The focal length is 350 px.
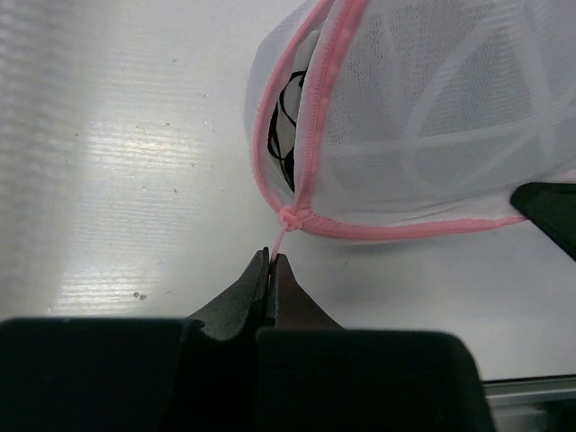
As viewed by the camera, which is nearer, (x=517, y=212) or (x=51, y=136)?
(x=517, y=212)

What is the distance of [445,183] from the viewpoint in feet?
0.54

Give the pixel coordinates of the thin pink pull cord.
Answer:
(279, 237)

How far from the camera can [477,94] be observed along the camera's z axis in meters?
0.14

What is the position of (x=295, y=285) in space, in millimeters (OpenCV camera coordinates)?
(3, 20, 106)

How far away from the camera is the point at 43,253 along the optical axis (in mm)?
251

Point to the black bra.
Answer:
(289, 169)

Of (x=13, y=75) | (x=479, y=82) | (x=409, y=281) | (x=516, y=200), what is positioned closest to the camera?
(x=479, y=82)

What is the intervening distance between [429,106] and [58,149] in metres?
0.25

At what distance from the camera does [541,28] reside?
126 millimetres

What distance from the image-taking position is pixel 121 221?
0.26 m

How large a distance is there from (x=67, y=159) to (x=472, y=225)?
0.27 meters

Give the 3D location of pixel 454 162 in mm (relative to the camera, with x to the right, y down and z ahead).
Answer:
(75, -25, 157)

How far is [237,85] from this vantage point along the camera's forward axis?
275 millimetres

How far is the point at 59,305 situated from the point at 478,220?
282 mm

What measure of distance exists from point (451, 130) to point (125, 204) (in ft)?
0.73

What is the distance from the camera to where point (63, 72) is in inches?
9.86

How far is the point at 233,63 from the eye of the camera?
274 mm

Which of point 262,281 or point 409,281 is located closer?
point 262,281
